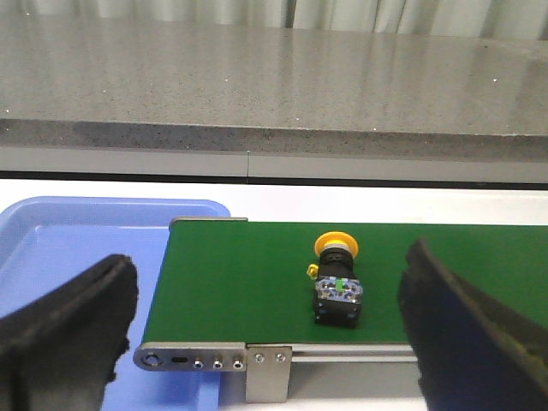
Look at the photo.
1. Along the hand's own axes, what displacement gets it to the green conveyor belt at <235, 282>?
3.1 centimeters to the left, 13.2 centimeters down, 21.5 centimeters forward.
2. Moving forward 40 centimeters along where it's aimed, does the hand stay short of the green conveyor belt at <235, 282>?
no
